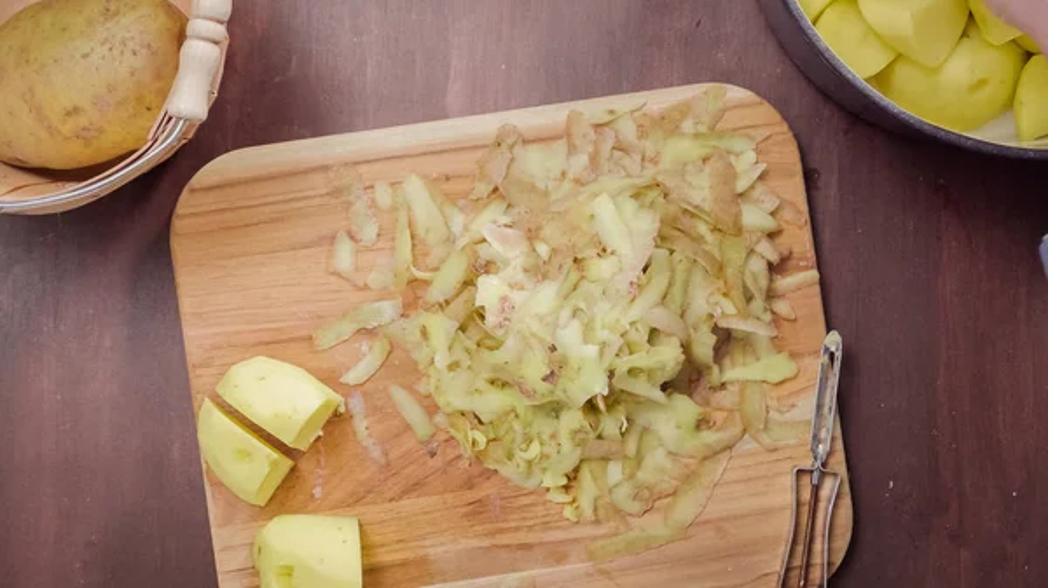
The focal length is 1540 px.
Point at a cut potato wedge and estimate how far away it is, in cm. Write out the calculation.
Position in the image: (958, 82)
Edges: (884, 95), (1019, 72)
Size in the image = sqrt((1019 - 884)^2 + (95 - 72)^2) = 137 px
True size: about 6.5 cm
Distance = focal length * true size / size in the image = 1540 * 6.5 / 137 = 73.1 cm
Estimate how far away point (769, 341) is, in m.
0.794
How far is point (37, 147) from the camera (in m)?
0.737
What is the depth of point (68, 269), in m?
0.817
